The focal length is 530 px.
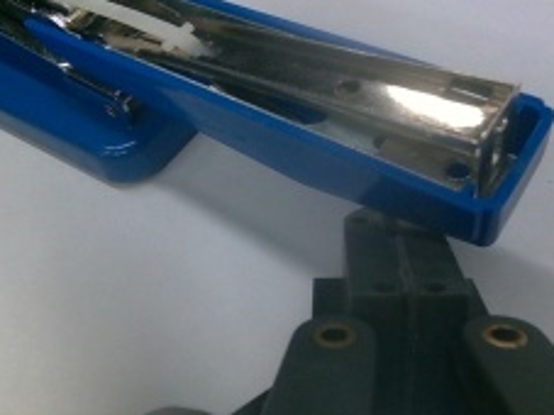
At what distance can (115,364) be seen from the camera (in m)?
0.11

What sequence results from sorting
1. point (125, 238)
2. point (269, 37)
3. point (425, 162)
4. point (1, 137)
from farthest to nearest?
point (1, 137) → point (125, 238) → point (269, 37) → point (425, 162)

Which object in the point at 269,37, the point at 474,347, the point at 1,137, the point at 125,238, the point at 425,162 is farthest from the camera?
the point at 1,137

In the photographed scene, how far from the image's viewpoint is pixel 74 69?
13.2 cm

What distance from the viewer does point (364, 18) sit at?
0.16 meters

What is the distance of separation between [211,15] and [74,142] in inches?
1.86

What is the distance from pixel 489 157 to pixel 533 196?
4.4cm

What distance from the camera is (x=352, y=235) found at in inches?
3.51

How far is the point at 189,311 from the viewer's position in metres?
0.12

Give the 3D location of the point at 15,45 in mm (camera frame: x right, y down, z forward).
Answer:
(-66, -42, 145)

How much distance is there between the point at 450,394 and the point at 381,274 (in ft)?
0.06

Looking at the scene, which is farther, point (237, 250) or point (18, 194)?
point (18, 194)

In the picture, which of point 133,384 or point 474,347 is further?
point 133,384

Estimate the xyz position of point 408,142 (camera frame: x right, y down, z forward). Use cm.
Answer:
(2.2, -1.1, 8.6)

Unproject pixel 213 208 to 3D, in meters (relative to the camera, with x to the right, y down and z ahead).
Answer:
(-0.015, 0.000, 0.129)

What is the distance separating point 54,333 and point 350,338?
77 mm

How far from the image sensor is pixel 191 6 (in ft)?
0.39

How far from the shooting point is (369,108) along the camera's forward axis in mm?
89

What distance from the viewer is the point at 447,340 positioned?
7.1cm

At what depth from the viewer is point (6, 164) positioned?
0.15m

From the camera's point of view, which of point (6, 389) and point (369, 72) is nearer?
point (369, 72)

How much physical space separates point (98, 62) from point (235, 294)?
0.06m

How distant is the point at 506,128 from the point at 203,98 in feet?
0.18
